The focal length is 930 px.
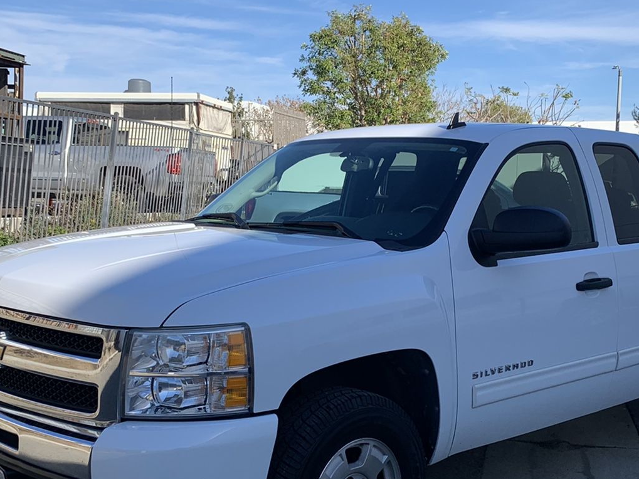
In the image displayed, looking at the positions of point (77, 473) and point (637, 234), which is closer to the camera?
point (77, 473)

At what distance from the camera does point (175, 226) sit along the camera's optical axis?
4.75 meters

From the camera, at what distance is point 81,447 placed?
3105 mm

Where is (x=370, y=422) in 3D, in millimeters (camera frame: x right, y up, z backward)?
(193, -686, -3464)

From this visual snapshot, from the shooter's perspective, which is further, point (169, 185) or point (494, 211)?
point (169, 185)

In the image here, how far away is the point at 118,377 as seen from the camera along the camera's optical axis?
3.10 metres

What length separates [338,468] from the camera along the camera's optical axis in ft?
11.3

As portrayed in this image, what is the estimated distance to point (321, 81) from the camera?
28.0 metres

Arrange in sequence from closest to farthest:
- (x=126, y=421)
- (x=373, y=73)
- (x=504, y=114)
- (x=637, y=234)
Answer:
(x=126, y=421) → (x=637, y=234) → (x=373, y=73) → (x=504, y=114)

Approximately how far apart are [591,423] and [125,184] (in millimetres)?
9750

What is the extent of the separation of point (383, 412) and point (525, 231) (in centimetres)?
102

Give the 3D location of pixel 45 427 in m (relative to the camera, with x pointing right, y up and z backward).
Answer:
(-0.98, -0.67, -3.30)

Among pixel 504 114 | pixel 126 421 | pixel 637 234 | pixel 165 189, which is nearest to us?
pixel 126 421

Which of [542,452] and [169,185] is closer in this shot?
[542,452]

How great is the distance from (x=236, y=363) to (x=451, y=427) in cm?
122

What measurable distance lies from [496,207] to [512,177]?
0.26 m

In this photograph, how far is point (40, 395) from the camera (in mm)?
3369

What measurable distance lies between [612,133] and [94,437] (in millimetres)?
3417

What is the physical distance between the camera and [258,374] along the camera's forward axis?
3.15 meters

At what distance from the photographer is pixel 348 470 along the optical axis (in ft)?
11.4

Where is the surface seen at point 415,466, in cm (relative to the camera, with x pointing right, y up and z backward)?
(38, -91, -369)

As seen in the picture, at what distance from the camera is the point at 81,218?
13294mm

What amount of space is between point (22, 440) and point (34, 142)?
962 cm
